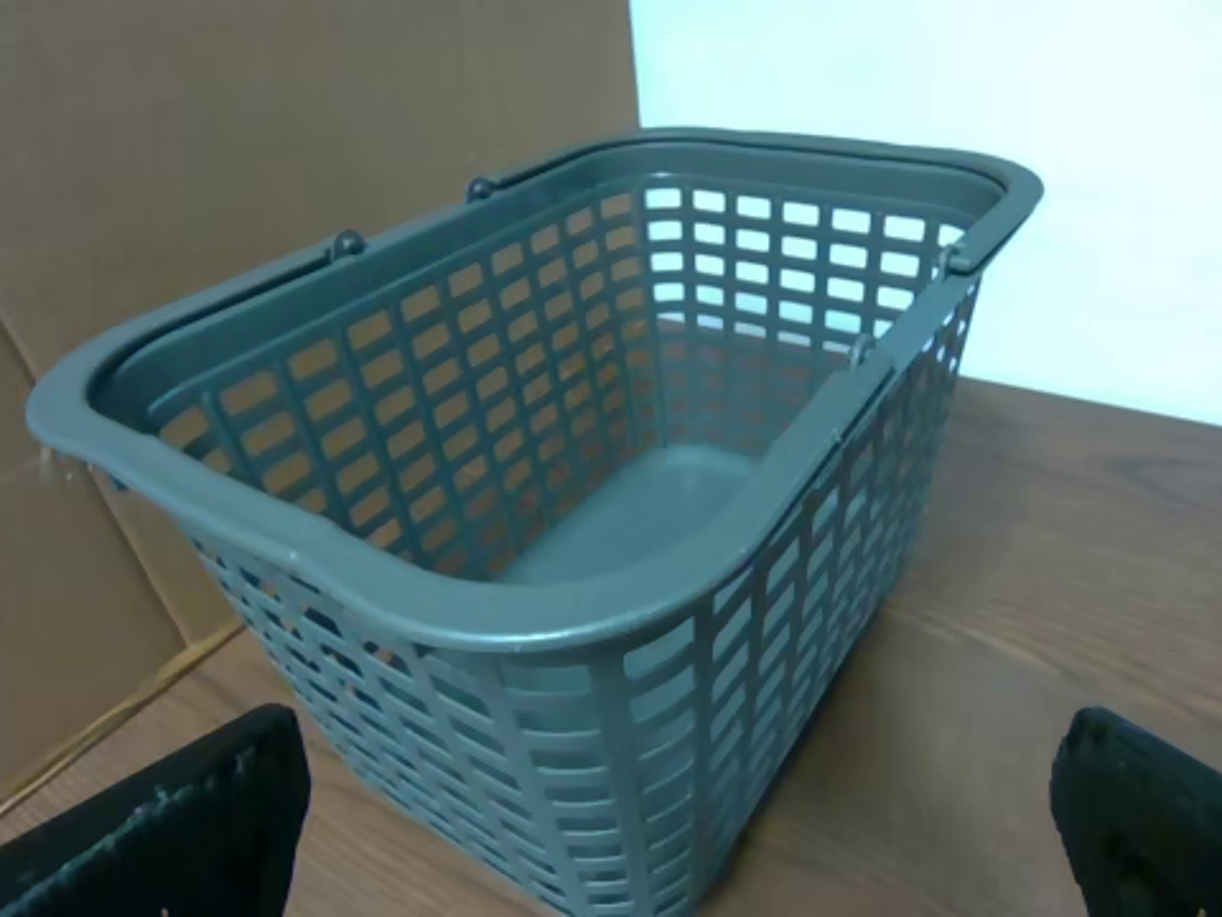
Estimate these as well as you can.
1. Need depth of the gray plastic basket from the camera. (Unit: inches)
24.6 inches
